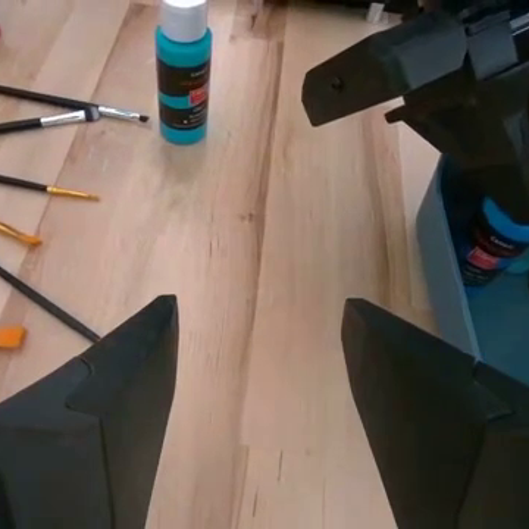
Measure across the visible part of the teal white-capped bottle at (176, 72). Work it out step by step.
Physical size ≈ 3.1 cm
Edges: (157, 72), (209, 72)
Apparent size = 209 - 157 = 52 px
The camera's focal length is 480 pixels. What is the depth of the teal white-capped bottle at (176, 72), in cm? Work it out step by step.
Distance from the camera = focal length * physical size / apparent size = 480 * 3.1 / 52 = 28.6 cm
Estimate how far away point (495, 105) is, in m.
0.177
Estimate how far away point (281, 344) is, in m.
0.264
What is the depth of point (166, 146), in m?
0.333
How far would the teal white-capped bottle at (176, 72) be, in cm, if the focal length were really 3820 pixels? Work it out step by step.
Distance from the camera = focal length * physical size / apparent size = 3820 * 3.1 / 52 = 227.7 cm
